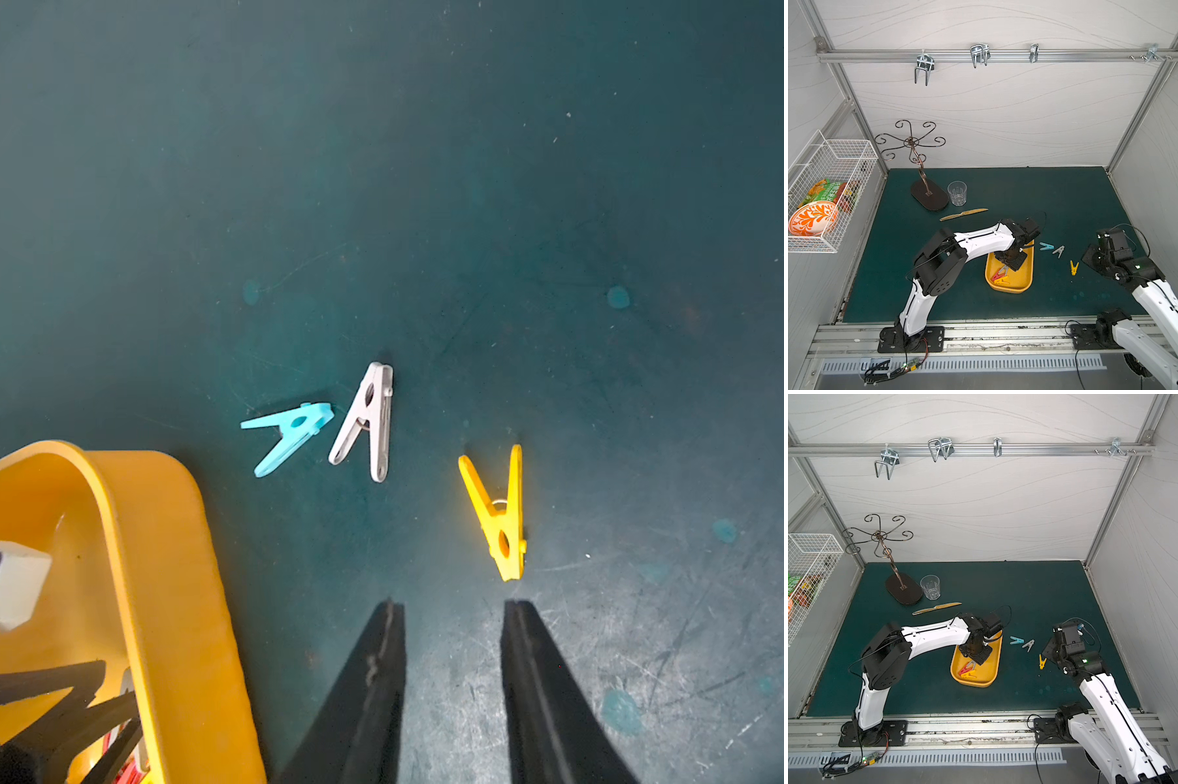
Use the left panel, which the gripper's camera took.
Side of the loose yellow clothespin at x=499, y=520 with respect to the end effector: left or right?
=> Looks like right.
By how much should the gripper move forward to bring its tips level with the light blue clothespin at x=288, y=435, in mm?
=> Still 152 mm.
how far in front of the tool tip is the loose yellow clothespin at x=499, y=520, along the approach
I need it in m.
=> I'd say 0.101 m.
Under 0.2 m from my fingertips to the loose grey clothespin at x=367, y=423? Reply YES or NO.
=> YES
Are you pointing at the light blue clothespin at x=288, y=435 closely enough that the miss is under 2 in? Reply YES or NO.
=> NO
